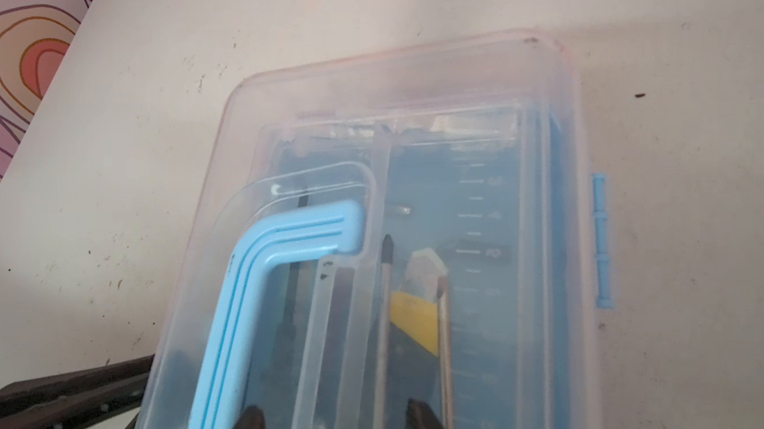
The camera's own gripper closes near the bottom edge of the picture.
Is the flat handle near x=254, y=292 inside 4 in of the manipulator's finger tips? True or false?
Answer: true
